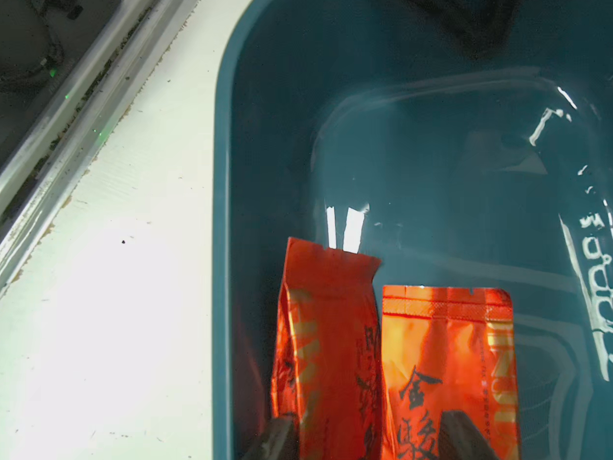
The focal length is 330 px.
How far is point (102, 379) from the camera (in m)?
0.211
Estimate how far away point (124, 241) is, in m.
0.239
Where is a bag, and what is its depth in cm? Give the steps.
Position in the image: (448, 343)
Endpoints: (385, 401), (517, 403)
Size in pixels = √((517 − 385)² + (403 − 401)²) = 132 px
Actual size ≈ 4.3 cm
Distance from the camera = focal length × actual size ÷ size in pixels = 330 × 4.3 ÷ 132 = 10.8 cm
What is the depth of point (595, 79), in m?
0.163
